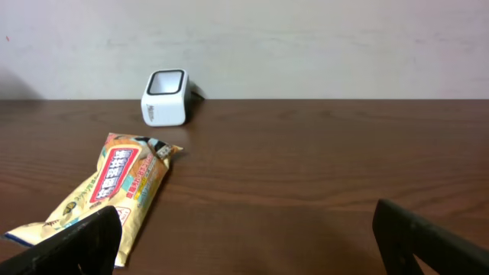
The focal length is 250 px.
> Where does the snack packet sit, left or right, with respect to the gripper?
left
> What's the distance to the snack packet from the camera position?
roughly 328 millimetres
